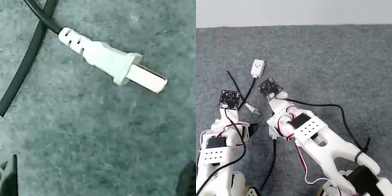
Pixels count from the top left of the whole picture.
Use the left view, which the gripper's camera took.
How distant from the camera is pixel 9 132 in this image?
0.450ft

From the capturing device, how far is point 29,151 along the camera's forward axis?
0.451ft

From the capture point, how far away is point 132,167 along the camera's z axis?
141mm

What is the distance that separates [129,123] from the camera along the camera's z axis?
0.142 m

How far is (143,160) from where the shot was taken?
141 mm

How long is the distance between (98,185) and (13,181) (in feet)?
0.136

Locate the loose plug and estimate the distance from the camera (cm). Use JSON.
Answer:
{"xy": [112, 64], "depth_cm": 13.3}

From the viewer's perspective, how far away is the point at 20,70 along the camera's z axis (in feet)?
0.452

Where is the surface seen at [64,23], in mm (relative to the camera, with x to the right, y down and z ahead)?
(-14, -32, 141)

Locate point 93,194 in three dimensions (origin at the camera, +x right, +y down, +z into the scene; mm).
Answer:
(-2, 41, 138)

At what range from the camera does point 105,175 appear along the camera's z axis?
0.139 meters

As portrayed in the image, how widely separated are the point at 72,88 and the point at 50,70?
0.041 ft

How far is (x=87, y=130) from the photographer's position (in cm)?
14.0

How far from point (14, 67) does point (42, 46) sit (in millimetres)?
15

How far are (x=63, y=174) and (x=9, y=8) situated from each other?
7.5 cm
